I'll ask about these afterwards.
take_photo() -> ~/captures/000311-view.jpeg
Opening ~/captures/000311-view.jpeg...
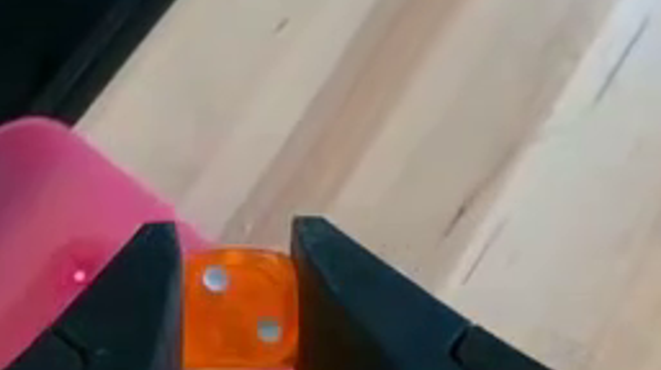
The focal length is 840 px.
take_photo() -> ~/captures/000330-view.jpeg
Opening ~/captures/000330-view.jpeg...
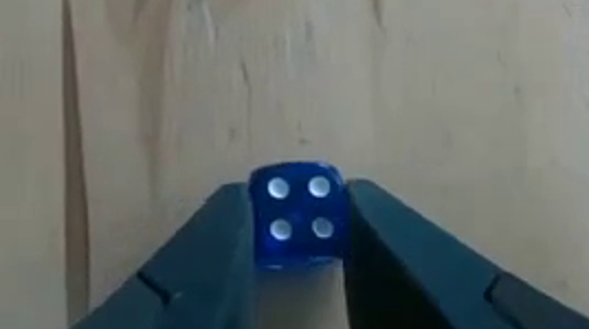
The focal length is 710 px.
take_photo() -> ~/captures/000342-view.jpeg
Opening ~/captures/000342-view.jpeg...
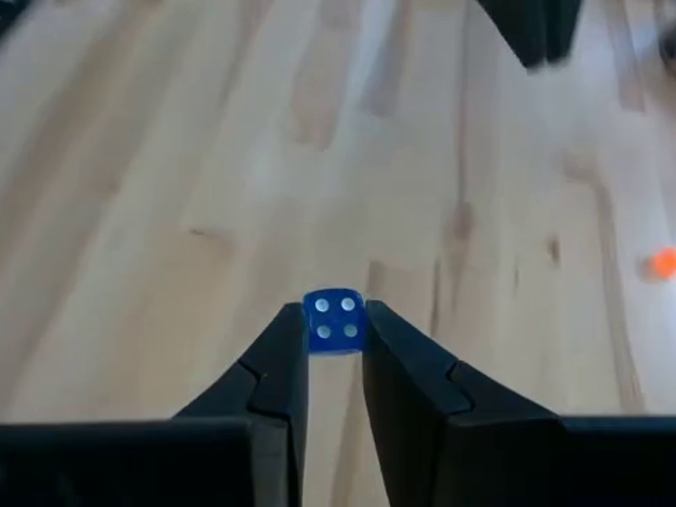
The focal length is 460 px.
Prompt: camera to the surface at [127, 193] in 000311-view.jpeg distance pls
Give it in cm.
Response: Approximately 23.3 centimeters.

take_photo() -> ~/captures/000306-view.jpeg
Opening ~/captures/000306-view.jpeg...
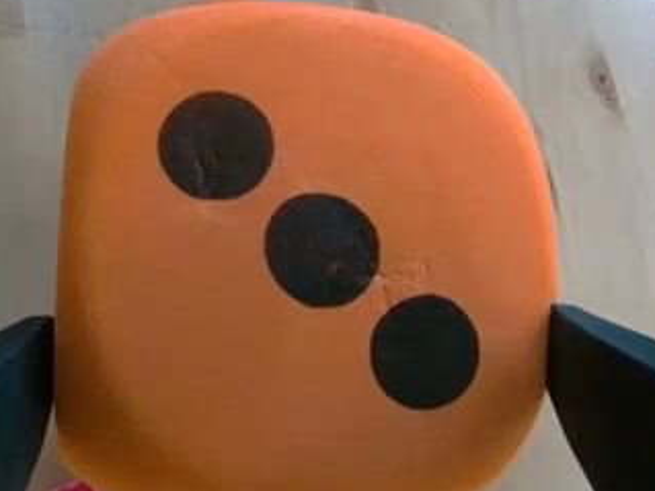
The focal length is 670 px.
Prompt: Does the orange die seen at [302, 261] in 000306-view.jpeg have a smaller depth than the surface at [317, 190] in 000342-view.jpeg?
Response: Yep.

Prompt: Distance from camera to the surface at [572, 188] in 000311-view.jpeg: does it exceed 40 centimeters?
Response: Nope.

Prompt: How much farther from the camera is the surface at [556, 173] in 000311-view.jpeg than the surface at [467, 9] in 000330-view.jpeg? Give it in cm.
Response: 16.2 centimeters.

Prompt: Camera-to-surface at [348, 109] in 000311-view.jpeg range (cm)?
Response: Approximately 30.4 centimeters.

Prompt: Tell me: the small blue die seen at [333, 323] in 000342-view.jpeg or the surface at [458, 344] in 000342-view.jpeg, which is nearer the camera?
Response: The small blue die seen at [333, 323] in 000342-view.jpeg.

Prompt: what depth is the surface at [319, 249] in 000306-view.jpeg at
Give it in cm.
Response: Approximately 10.1 centimeters.

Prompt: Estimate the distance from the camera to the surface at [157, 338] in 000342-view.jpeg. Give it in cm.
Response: Approximately 26.0 centimeters.

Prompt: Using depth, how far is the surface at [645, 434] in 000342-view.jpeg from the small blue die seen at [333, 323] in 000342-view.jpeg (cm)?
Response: Approximately 7.1 centimeters.

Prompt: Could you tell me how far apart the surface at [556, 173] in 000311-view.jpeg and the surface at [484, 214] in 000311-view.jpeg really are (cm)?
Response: Approximately 2.8 centimeters.

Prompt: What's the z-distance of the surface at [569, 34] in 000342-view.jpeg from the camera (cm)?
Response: Approximately 18.7 centimeters.

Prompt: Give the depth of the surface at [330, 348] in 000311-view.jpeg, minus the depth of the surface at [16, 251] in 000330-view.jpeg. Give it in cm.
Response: -2.1 centimeters.

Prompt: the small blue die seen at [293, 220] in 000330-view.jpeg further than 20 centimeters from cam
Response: Nope.

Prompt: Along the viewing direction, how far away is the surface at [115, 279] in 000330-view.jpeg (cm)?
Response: Approximately 10.9 centimeters.

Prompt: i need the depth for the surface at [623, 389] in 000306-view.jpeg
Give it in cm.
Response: Approximately 9.3 centimeters.

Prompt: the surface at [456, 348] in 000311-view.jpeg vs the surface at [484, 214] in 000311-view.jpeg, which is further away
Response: The surface at [484, 214] in 000311-view.jpeg.

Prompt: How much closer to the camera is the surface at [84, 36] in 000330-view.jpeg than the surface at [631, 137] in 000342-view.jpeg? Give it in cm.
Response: 28.8 centimeters.

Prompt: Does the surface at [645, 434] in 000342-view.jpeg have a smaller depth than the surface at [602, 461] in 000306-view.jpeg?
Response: Yep.

